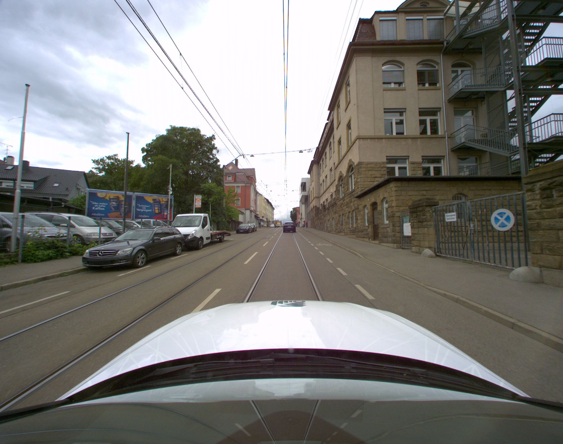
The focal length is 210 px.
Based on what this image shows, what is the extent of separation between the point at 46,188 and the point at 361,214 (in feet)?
135

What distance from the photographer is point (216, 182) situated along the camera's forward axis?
31.1 metres

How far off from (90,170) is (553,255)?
2285 inches

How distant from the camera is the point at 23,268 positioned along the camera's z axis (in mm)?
6987

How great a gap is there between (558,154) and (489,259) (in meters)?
11.0

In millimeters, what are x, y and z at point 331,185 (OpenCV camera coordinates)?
(6877, -5186, 31529)

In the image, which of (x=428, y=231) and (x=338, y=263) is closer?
(x=338, y=263)

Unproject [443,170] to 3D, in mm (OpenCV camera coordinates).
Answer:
(12475, -3928, 16621)

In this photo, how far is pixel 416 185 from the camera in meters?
11.1

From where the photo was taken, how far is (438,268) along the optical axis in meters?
6.40

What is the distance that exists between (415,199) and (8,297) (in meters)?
14.8

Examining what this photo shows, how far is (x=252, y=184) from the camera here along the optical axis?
53494mm

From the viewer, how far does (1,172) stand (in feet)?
94.6

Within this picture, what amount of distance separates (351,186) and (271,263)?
14242 mm

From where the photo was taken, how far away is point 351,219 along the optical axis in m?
18.5

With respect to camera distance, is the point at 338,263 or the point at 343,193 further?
the point at 343,193

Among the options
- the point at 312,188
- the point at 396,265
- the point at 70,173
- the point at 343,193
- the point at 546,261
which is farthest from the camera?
the point at 312,188

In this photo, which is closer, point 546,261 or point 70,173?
point 546,261

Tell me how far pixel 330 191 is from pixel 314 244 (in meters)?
19.5

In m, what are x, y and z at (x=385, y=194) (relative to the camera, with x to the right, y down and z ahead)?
(5.68, -1.47, 11.90)

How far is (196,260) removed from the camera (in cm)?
881

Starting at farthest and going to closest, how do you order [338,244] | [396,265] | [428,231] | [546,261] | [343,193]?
1. [343,193]
2. [338,244]
3. [428,231]
4. [396,265]
5. [546,261]

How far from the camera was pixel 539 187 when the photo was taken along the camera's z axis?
15.3 ft
